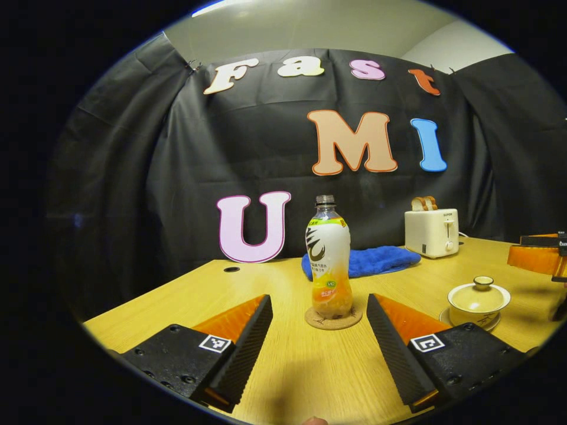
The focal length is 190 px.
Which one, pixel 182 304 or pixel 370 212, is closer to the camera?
pixel 182 304

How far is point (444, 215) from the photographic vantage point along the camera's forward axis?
0.348 meters

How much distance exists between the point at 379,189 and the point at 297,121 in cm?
40.5

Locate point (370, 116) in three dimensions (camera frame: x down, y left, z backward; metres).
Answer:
(-0.423, -0.312, -0.578)

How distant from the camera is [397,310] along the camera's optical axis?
9.1 centimetres

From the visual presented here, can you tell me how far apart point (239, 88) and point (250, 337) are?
3.047ft

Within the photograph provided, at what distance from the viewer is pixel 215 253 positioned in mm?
664

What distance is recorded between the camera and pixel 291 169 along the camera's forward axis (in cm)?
61.9

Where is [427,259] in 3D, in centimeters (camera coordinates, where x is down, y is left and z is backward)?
(14.4, -37.6, -37.8)

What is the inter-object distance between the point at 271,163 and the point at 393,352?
640 millimetres

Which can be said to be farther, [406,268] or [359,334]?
[406,268]

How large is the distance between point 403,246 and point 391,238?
6.3 centimetres

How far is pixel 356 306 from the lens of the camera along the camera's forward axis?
9.34 inches

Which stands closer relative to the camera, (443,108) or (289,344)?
(289,344)

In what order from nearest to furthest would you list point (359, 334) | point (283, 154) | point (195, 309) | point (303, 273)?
point (359, 334) < point (195, 309) < point (303, 273) < point (283, 154)

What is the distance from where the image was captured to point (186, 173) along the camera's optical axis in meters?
0.659

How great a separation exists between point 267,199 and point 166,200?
16.20 inches

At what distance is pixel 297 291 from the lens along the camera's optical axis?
1.104 feet

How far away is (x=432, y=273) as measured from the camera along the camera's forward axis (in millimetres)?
289

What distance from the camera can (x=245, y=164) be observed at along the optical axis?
25.34 inches

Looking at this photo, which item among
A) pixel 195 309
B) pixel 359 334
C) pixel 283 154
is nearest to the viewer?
pixel 359 334

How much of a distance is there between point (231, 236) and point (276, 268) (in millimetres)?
216

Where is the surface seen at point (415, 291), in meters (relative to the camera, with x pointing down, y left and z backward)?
(0.156, -0.218, -0.238)
